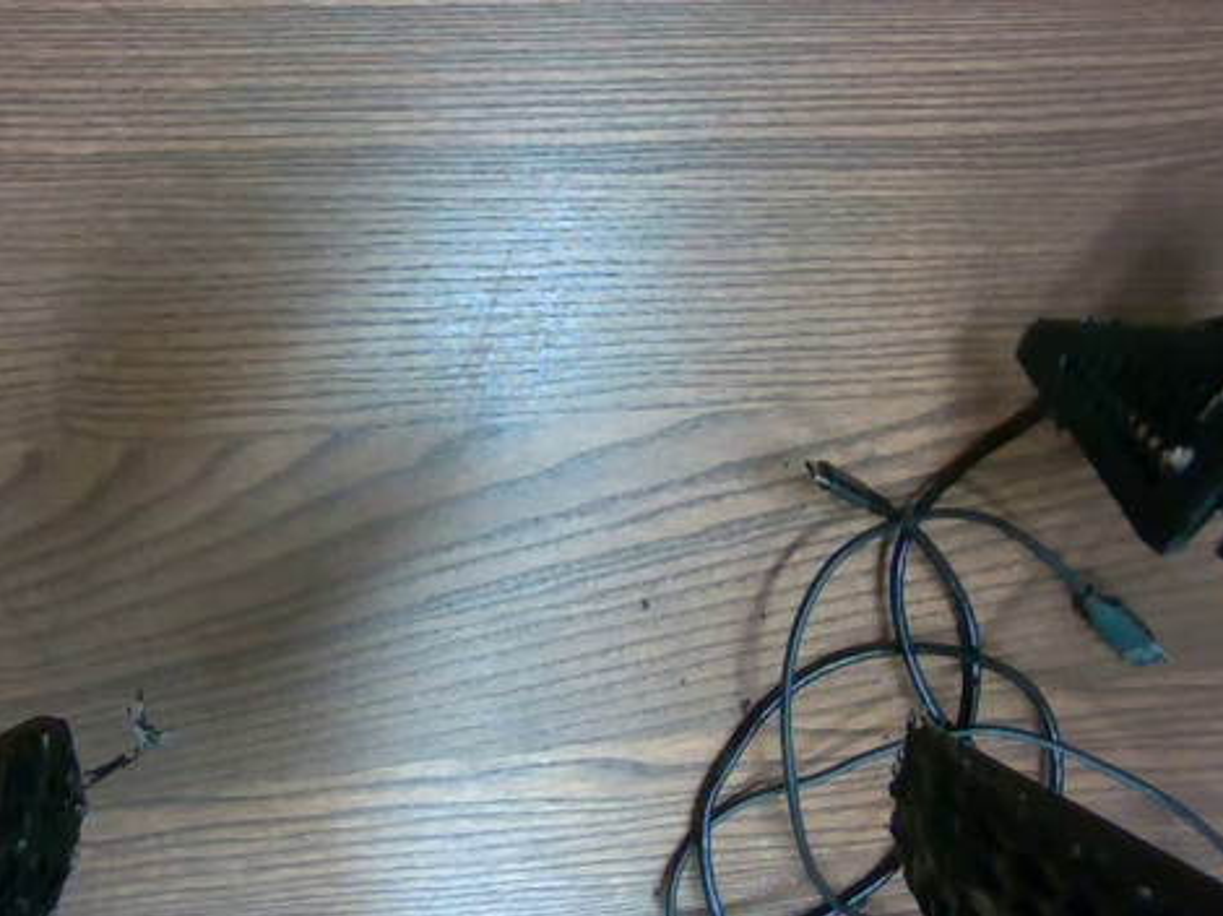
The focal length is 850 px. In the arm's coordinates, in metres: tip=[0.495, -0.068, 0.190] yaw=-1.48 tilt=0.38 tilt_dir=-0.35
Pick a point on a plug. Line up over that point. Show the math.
Plug: at (1112, 620)
Going straight down, the gripper lands at: (397, 505)
Gap right in the picture ≈ 0.276 m
Gap up in the picture ≈ -0.048 m
Picture right, in the arm's axes = (cos(yaw), sin(yaw)) = (cos(-1.48), sin(-1.48)) = (0.091, -0.996)
Picture up, in the arm's axes = (-sin(yaw), cos(yaw)) = (0.996, 0.091)
Move = gap right * picture right + gap up * picture up = 0.276 * (0.091, -0.996) + (-0.048) * (0.996, 0.091) = (-0.023, -0.279) m
New position = tip + move = (0.495, -0.068) + (-0.023, -0.279) = (0.472, -0.347) m
Length of the move = sqrt((-0.023)^2 + (-0.279)^2) = 0.280 m
Lined up before the move (within 0.02 m)? 0.280 >= 0.02, so no
